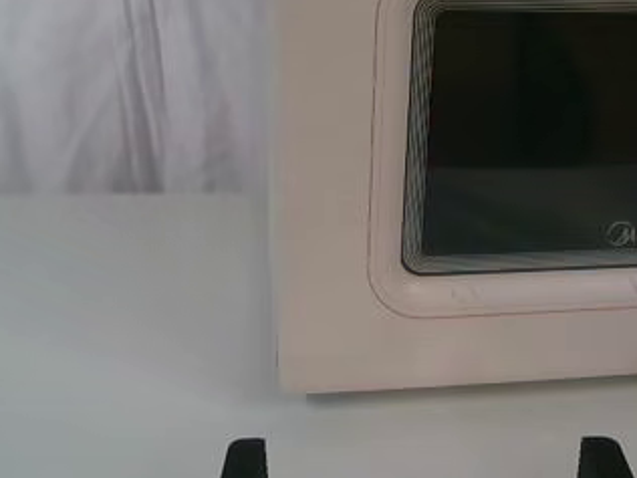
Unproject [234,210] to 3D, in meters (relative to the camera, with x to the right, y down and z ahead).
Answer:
(-0.063, -0.022, 0.618)

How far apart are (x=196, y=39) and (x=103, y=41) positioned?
7.6 cm

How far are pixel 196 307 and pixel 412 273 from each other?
177mm

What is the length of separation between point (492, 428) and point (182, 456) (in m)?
0.143

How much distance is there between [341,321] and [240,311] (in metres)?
0.136

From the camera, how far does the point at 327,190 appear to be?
32.9 cm

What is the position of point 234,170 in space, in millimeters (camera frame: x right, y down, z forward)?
(-73, -62, 716)

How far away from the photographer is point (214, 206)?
627mm

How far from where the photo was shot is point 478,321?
0.364 metres

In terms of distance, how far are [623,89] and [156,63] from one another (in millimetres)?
444

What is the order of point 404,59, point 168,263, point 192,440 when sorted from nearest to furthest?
point 404,59
point 192,440
point 168,263

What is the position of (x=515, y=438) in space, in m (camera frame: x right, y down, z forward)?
(0.091, 0.092, 0.370)

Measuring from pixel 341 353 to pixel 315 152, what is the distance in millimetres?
98

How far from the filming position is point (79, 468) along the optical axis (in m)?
0.366

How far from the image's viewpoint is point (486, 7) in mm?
304

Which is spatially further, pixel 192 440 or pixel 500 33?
pixel 192 440

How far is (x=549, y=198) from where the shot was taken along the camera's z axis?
13.72 inches

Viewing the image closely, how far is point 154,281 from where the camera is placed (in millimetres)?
519

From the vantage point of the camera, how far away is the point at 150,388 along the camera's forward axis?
418 millimetres

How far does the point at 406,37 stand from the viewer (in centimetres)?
30.4

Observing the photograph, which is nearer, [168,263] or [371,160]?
[371,160]

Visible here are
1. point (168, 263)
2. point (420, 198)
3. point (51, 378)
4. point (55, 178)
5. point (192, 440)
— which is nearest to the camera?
point (420, 198)

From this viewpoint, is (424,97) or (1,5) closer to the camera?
(424,97)
